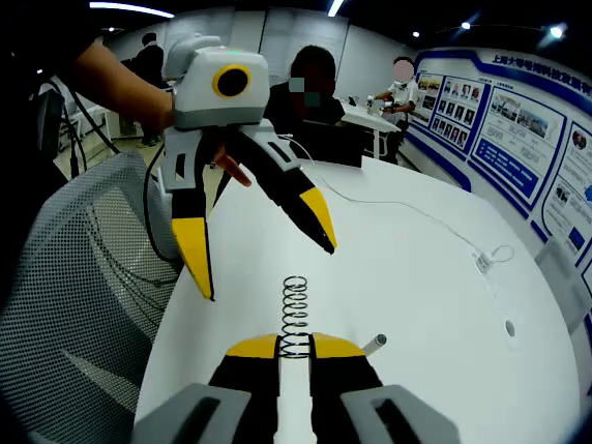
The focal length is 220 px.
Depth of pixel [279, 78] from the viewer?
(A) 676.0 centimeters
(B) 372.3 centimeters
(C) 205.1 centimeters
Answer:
B
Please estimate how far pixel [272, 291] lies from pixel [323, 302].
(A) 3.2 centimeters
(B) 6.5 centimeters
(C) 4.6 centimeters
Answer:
B
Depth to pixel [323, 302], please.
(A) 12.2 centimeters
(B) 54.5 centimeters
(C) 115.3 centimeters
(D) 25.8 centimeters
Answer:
D
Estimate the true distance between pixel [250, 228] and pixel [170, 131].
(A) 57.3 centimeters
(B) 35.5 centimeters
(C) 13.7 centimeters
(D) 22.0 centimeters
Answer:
D
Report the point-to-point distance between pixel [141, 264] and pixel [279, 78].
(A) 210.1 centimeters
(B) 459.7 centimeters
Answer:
B
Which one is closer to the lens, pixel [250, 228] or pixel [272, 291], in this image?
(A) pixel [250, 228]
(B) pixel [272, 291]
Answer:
B
